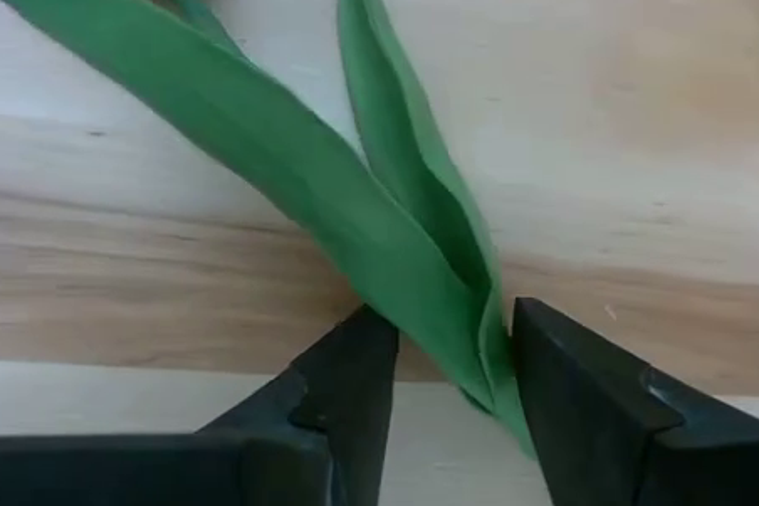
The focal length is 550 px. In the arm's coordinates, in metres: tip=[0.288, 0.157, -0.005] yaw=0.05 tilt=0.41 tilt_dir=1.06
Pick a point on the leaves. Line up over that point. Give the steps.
Leaves: pixel (482, 343)
Where the gripper would land: (450, 325)
Offset right in the image ≈ 0.005 m
Offset up in the image ≈ -0.003 m
Image right, in the arm's axes = (cos(yaw), sin(yaw)) = (cos(0.05), sin(0.05)) = (0.999, 0.050)
Image up, in the arm's axes = (-sin(yaw), cos(yaw)) = (-0.050, 0.999)
Move = offset right * image right + offset up * image up = 0.005 * (0.999, 0.050) + (-0.003) * (-0.050, 0.999) = (0.005, -0.003) m
Goal = tip + move = (0.288, 0.157) + (0.005, -0.003) = (0.293, 0.154) m
Length of the move = sqrt(0.005^2 + (-0.003)^2) = 0.006 m
Already lined up (within 0.02 m)? 0.006 < 0.02, so yes
